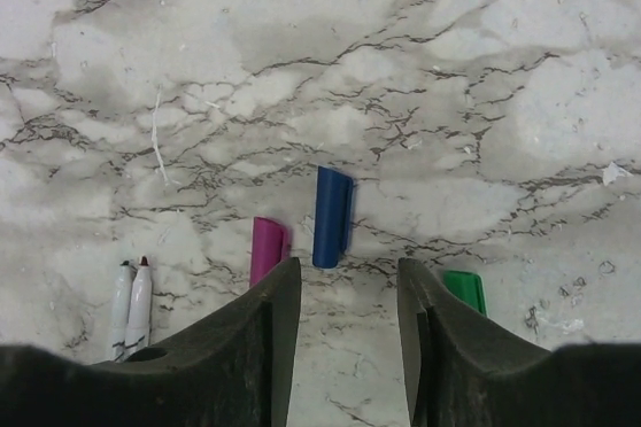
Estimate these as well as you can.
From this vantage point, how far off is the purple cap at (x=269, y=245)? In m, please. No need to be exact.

About 0.19m.

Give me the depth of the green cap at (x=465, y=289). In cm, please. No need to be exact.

Maybe 18cm.

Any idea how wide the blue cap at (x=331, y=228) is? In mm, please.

It measures about 15mm.

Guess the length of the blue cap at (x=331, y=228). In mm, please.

My estimate is 40mm.

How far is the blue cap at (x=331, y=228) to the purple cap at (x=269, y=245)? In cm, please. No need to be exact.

Close to 3cm.

